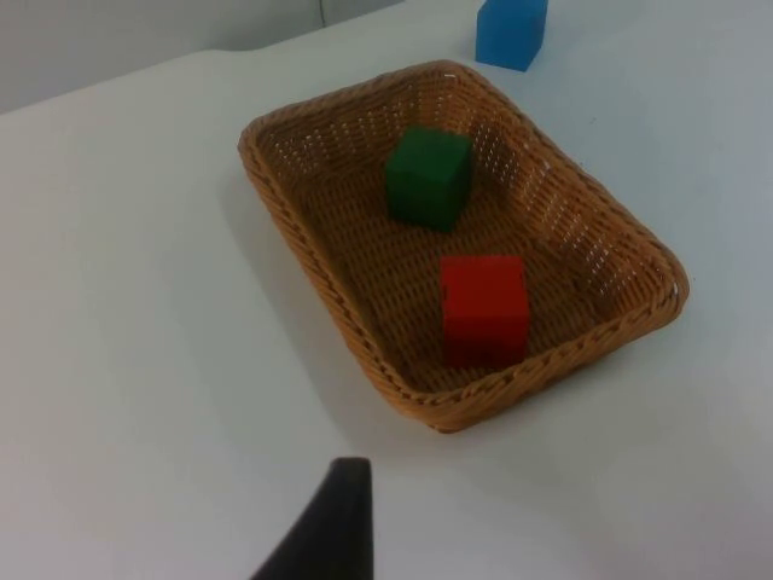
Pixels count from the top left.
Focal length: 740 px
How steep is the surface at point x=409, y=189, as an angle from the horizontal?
90 degrees
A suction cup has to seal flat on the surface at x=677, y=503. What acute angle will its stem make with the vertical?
0 degrees
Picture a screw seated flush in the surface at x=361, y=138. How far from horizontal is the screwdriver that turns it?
17 degrees
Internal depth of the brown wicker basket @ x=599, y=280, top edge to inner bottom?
5.5 centimeters
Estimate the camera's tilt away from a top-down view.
41 degrees
